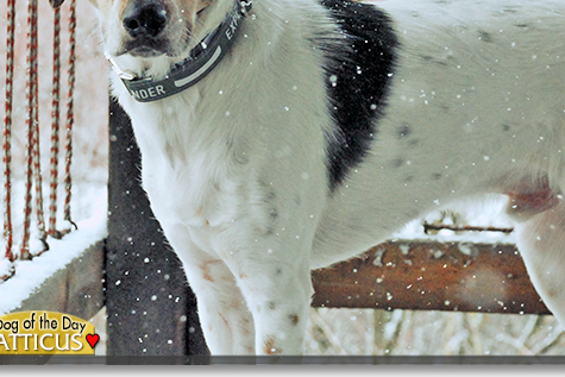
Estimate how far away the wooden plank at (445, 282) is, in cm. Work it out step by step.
Edges: (312, 271), (529, 279)
True size ≈ 25.1 cm
Size in the image = √((529 − 312)² + (279 − 271)²) = 217 px
Focal length ≈ 2510 px
Distance from the camera = focal length × true size / size in the image = 2510 × 25.1 / 217 = 290.3 cm
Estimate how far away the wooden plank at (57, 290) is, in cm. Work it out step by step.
Edges: (11, 310), (106, 240)
True size ≈ 13.1 cm
Size in the image = √((106 − 11)² + (310 − 240)²) = 118 px
Distance from the camera = focal length × true size / size in the image = 2510 × 13.1 / 118 = 278.7 cm
